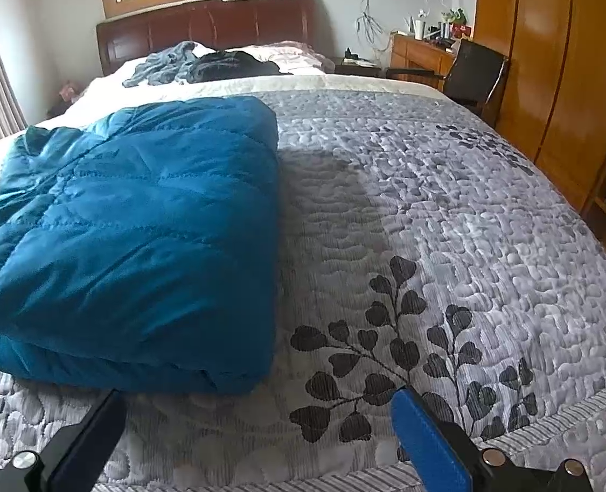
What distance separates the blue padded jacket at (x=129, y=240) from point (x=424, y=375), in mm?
209
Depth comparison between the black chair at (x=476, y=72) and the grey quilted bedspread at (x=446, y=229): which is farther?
black chair
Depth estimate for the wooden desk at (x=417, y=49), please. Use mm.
2199
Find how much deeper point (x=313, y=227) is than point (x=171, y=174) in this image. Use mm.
120
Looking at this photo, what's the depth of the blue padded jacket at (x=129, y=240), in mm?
152
